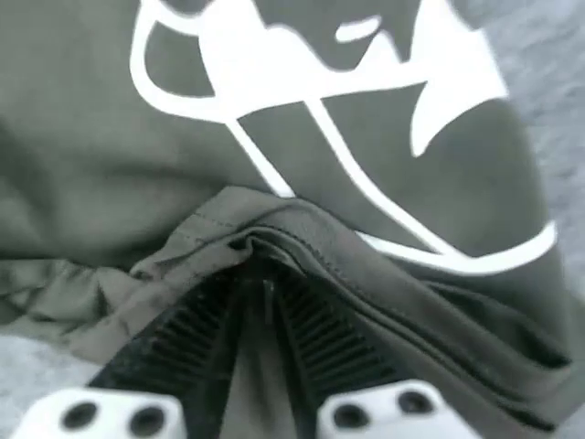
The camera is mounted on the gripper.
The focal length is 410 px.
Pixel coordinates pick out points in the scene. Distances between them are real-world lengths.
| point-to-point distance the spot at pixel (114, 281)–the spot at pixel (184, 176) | 3.8 centimeters |
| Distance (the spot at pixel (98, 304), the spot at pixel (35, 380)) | 4.7 centimeters |
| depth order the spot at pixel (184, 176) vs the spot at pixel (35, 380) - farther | the spot at pixel (35, 380) |
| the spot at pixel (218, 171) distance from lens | 10.7 centimeters |
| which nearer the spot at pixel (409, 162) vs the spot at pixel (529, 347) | the spot at pixel (409, 162) |
